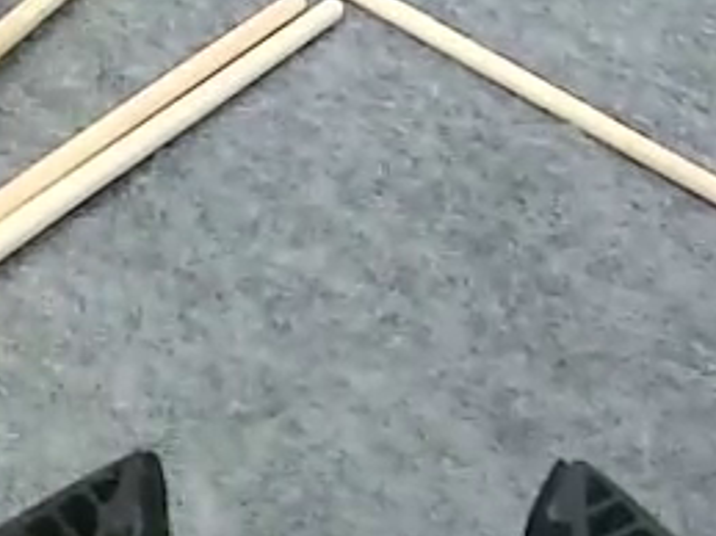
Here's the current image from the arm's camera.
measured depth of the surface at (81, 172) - 25 cm.
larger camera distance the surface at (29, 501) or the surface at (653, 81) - The surface at (653, 81).
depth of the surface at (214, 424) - 23 cm.
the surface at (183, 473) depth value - 22 cm.
